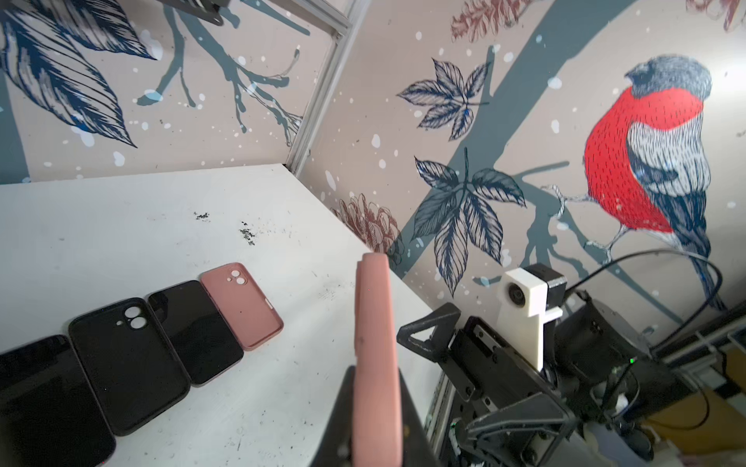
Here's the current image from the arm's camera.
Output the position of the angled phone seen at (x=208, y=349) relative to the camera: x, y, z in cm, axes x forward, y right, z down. (36.9, -22.9, 16.0)
